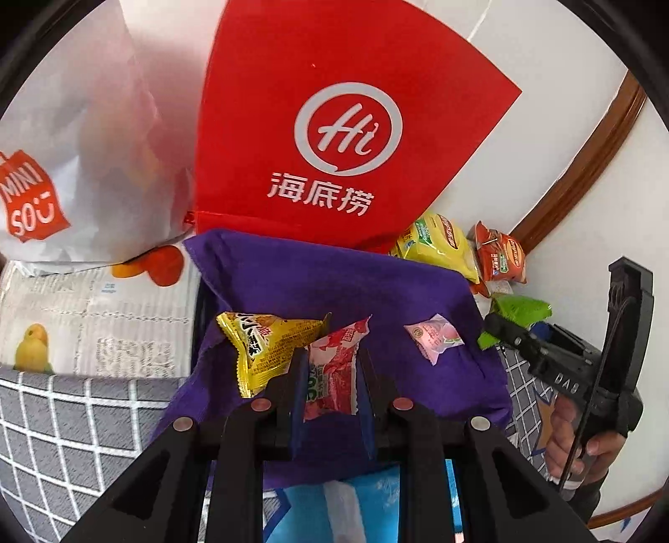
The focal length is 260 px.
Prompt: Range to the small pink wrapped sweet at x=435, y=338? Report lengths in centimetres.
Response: approx. 26.7 cm

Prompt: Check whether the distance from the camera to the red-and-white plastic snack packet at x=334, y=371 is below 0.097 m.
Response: no

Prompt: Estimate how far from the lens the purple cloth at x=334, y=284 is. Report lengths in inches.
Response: approx. 10.8 in

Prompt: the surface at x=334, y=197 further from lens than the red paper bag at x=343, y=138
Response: yes

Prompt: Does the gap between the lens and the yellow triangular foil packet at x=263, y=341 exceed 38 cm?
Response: no

